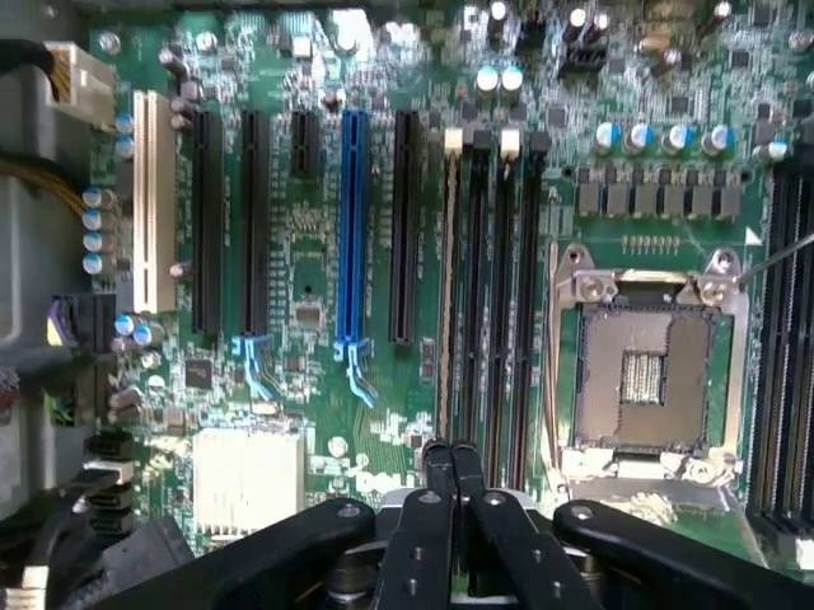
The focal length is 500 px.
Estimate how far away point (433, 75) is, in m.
0.196
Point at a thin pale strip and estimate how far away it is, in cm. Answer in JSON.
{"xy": [447, 254], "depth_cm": 19.7}
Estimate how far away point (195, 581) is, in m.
0.077
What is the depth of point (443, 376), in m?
0.202
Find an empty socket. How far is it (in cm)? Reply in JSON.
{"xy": [650, 376], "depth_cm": 19.5}
